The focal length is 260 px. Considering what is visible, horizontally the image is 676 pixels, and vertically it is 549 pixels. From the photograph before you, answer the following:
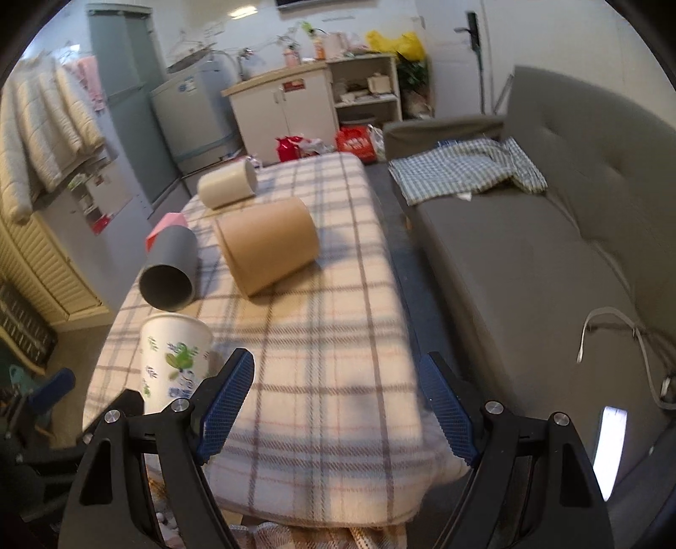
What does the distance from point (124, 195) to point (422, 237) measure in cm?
159.1

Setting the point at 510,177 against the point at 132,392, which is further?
the point at 510,177

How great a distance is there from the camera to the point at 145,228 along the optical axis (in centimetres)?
125.7

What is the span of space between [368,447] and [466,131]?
3.666ft

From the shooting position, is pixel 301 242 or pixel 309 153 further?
pixel 309 153

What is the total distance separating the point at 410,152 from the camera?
917 millimetres

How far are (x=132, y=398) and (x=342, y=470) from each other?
0.14 m

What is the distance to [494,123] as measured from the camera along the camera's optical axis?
78.7cm

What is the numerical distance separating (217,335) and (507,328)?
458mm

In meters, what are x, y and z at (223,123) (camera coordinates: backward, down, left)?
(-1.495, -1.158, 0.832)

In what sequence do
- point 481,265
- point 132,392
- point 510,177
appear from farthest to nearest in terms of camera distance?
1. point 510,177
2. point 481,265
3. point 132,392

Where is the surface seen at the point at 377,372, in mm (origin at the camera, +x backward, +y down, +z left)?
(-185, 66, -29)

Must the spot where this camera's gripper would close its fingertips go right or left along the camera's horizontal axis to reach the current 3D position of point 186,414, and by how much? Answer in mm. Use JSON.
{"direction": "left", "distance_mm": 50}

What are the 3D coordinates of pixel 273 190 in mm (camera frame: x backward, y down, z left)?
(-442, -170, 117)

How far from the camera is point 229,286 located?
0.928 ft

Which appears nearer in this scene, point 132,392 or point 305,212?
point 132,392

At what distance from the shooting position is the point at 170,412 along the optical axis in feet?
0.21

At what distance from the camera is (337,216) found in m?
0.34

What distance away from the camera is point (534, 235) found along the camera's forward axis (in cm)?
52.6

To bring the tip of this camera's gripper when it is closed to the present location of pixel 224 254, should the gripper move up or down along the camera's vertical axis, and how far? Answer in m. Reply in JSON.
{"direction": "up", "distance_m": 0.061}

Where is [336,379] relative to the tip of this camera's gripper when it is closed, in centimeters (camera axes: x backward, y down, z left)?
(-5.7, 3.5, 0.3)

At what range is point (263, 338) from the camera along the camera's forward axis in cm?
22.4

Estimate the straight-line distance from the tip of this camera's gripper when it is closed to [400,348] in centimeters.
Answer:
8.2

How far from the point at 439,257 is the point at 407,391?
476mm

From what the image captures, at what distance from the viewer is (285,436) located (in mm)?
161

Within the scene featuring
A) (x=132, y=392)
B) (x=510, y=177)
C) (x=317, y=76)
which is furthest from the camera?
(x=317, y=76)

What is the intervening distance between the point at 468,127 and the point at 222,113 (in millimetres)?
1640
